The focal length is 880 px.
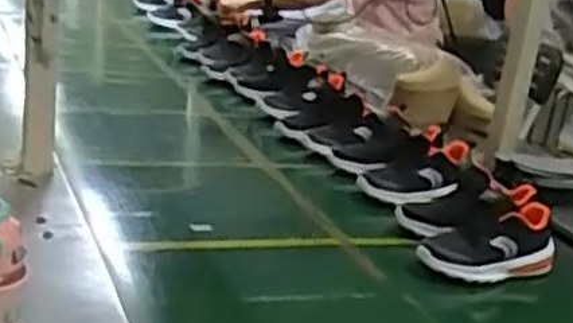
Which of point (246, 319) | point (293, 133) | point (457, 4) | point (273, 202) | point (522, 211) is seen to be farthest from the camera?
point (457, 4)

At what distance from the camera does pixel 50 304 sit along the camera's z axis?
0.945 meters

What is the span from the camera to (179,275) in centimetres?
110.0

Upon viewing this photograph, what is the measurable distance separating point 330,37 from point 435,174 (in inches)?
36.30

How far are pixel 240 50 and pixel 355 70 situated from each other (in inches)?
11.16

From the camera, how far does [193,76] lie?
7.231ft

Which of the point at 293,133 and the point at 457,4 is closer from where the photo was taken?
the point at 293,133

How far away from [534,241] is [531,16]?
48.5 centimetres

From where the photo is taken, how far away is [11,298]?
664mm

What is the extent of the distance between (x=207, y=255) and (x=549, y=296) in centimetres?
49.3

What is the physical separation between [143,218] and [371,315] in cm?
37.8

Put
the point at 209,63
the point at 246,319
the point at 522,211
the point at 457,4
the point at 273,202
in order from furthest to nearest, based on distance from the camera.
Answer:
1. the point at 457,4
2. the point at 209,63
3. the point at 273,202
4. the point at 522,211
5. the point at 246,319

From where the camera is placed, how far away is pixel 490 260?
1191 millimetres

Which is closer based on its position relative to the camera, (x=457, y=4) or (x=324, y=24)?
(x=324, y=24)

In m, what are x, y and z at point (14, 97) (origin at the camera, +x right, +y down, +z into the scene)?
(-0.579, -0.135, 1.918)

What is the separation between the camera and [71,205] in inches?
46.90

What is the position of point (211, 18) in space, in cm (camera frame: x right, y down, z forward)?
(-20.0, -38.5, 242.1)

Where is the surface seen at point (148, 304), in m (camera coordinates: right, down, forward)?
(-0.161, 0.167, 1.029)

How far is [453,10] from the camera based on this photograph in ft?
9.376

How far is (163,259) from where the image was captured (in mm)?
1139

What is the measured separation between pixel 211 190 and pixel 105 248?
373 millimetres

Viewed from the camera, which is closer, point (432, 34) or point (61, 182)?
point (61, 182)

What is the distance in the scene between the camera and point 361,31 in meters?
2.340
